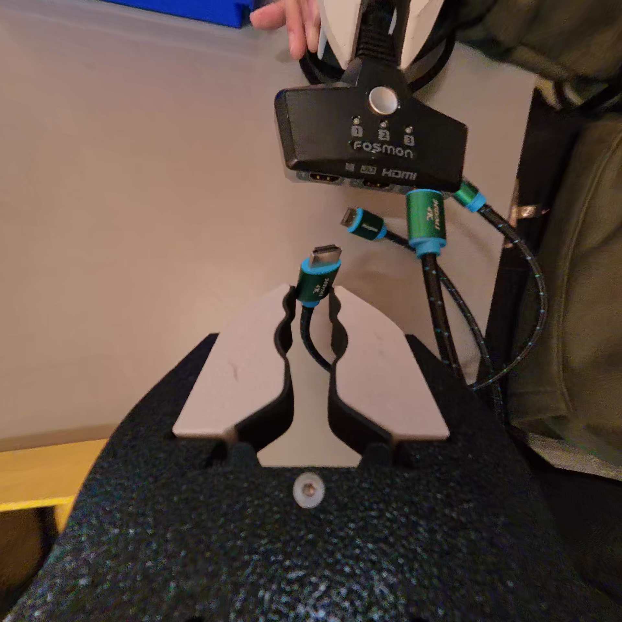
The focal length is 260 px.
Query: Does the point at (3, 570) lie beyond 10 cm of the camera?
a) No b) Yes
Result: b
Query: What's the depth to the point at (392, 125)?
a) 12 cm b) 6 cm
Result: a
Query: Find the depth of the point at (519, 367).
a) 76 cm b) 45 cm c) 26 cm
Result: c
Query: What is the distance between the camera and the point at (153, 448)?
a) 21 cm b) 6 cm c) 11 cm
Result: b
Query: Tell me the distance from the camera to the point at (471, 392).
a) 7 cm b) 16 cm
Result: a
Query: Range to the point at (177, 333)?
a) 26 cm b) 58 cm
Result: a
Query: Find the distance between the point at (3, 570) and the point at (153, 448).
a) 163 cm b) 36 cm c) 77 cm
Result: b
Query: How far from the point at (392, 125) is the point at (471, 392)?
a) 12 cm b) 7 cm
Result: a
